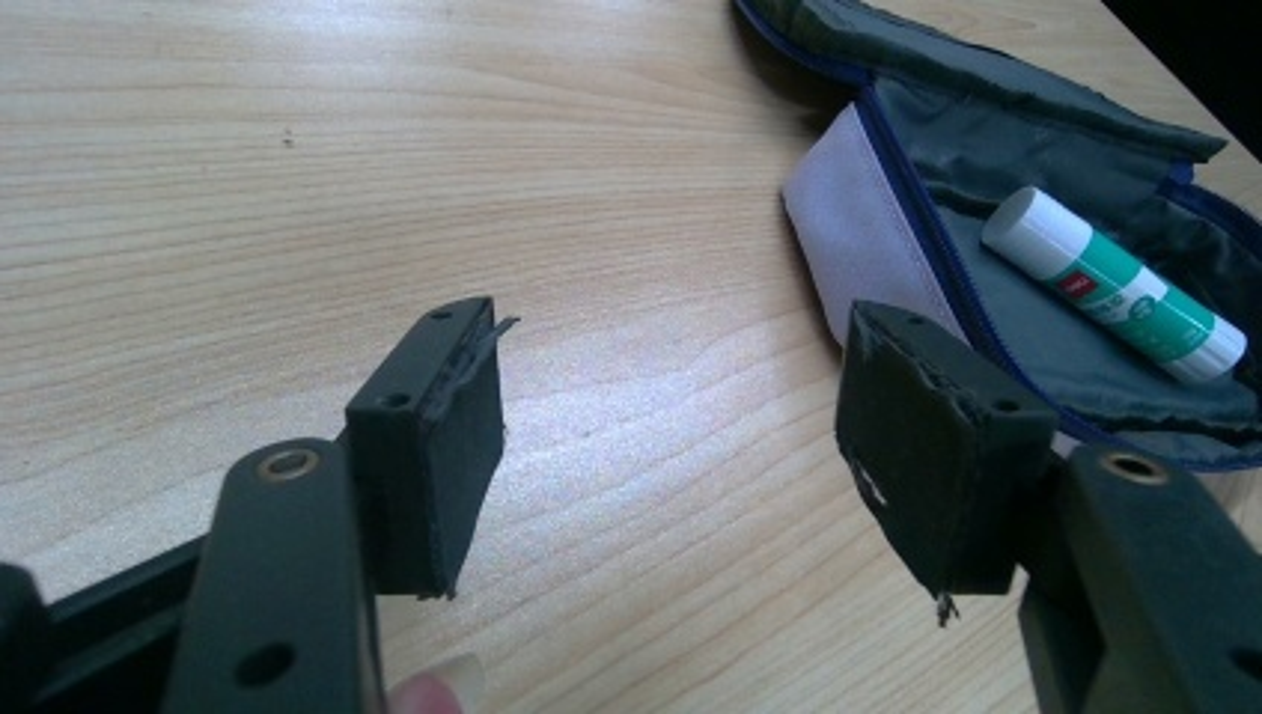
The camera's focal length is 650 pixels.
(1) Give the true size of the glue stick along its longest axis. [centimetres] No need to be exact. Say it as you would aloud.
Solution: ten centimetres
